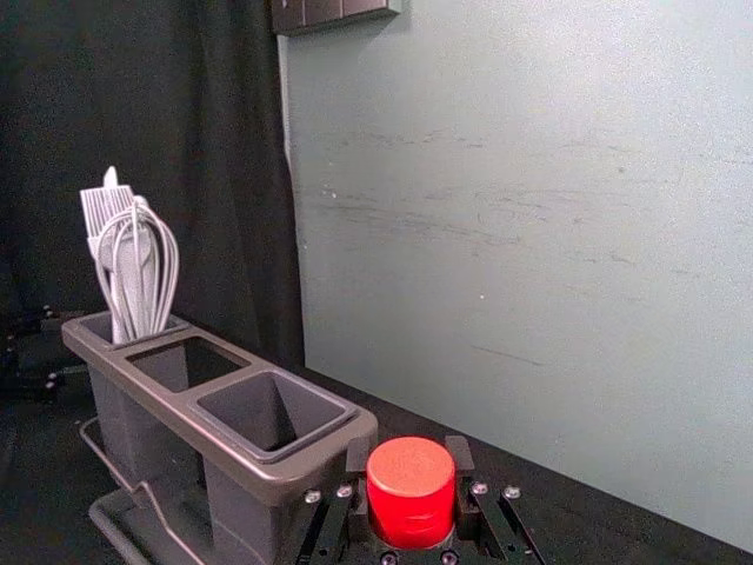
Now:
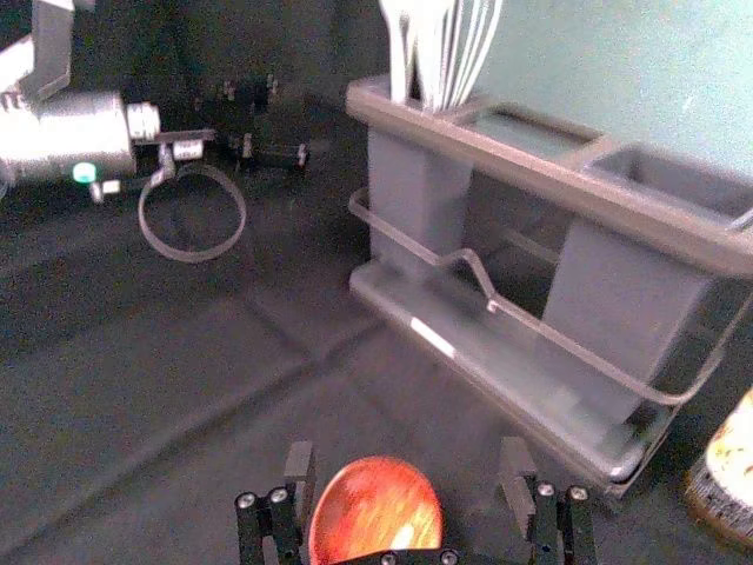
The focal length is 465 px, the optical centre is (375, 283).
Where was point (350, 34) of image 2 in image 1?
[200, 255]
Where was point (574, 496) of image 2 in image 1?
on the gripper
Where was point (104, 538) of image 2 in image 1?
out of view
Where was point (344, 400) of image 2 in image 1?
out of view
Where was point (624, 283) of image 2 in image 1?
[237, 510]
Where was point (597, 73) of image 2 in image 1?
[411, 281]
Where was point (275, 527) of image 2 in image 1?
on the gripper
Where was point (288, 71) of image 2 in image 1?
hidden
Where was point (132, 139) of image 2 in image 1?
out of view
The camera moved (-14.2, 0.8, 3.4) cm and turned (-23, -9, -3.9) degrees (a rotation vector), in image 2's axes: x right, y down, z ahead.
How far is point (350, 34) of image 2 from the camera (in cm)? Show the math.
Match in image 1: (200, 255)
Lens distortion: small
Corrected for the turn = (200, 255) rotated by (23, 9, 3.9) degrees = (274, 47)
Disparity in x = 274 - 350 = -76 px
Pixels from centre = 274 - 375 = -101 px
Depth = (focal length × move right - pixels from centre × move ahead) / disparity = (465 × (-14.2) - (-101) × 3.4) / (-76) = (-6603 - (-343.4)) / (-76) = -6259.6 / (-76) = 82.4 cm
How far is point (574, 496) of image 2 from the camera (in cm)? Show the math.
Match in image 1: it moves with the camera, so can't triangulate
Depth by eye ≈ 12.7 cm
